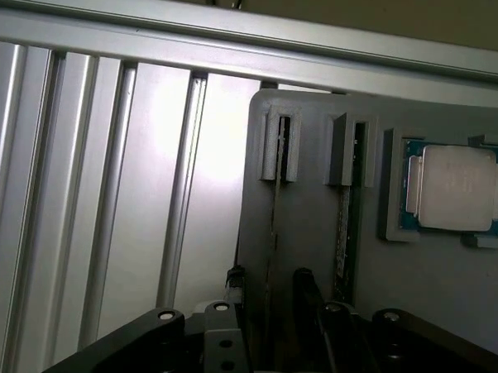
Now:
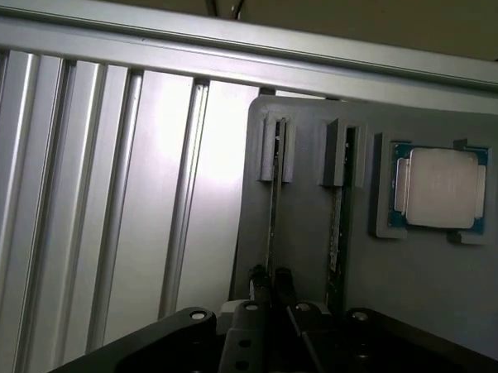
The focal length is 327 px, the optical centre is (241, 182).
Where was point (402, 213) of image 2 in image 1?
[414, 215]
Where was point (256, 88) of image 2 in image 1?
[258, 82]
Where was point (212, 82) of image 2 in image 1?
[210, 75]
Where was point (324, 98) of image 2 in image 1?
[330, 91]
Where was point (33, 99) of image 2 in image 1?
[20, 93]
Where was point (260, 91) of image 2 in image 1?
[261, 84]
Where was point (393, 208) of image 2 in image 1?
[404, 209]
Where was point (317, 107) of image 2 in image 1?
[323, 102]
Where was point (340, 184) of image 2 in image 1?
[348, 183]
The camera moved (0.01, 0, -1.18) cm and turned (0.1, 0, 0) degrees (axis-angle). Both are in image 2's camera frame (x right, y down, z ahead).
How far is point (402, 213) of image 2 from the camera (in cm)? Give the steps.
Match in image 1: (414, 215)
Lens distortion: small
Corrected for the turn = (414, 215) rotated by (-0.1, 0, 0) degrees = (414, 216)
Shift in x = 414 - 402 = 12 px
Pixels from centre = 414 - 241 = 173 px
Depth = (focal length * move right - pixels from centre * move ahead) / shift = (327 * 0.01 - 173 * (-1.18)) / 12 = (3.27 - (-204.14)) / 12 = 207.41 / 12 = 17.3 cm
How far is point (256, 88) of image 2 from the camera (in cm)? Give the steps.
Match in image 1: (258, 82)
Lens distortion: small
Corrected for the turn = (258, 82) rotated by (-0.1, 0, 0) degrees = (258, 83)
Shift in y = 83 - 88 = -5 px, too small to triangulate
Depth by eye: about 19.2 cm
